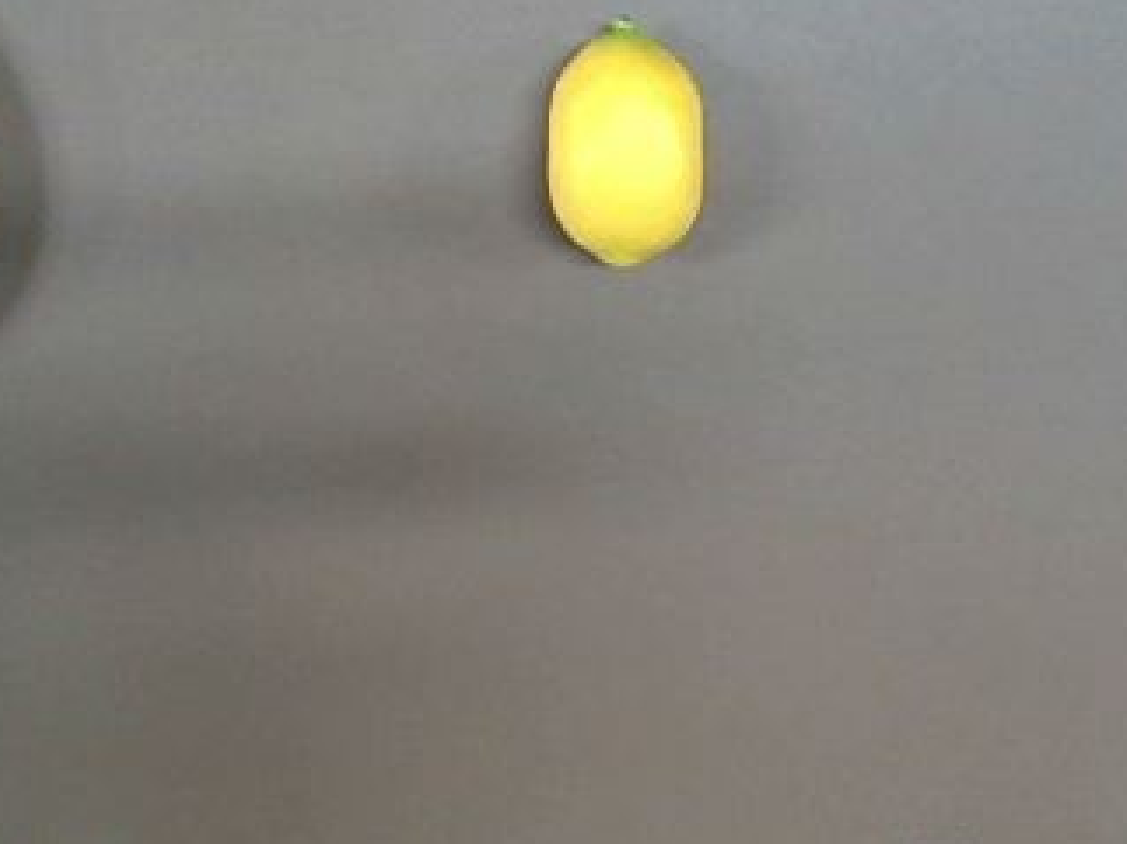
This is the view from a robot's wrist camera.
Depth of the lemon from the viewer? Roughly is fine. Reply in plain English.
Depth: 49 centimeters.
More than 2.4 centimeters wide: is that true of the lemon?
Yes
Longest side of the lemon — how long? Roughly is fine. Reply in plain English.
Probably 9 centimeters.
